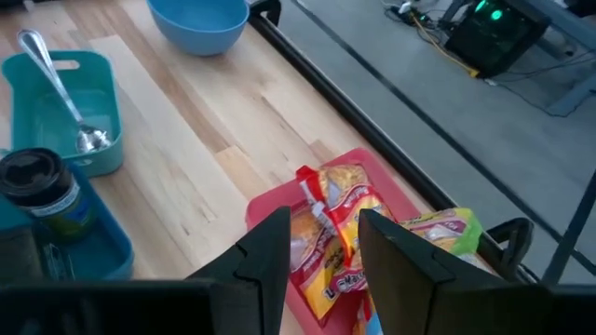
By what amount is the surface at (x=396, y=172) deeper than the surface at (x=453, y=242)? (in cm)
22.6cm.

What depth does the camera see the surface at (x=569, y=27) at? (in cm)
212.2cm.

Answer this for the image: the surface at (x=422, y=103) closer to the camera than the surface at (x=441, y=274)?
Nope.

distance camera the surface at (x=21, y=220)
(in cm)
27.6cm.

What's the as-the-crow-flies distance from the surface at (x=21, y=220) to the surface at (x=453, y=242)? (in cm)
38.8cm.

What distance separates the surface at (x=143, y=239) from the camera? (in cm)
32.9cm.

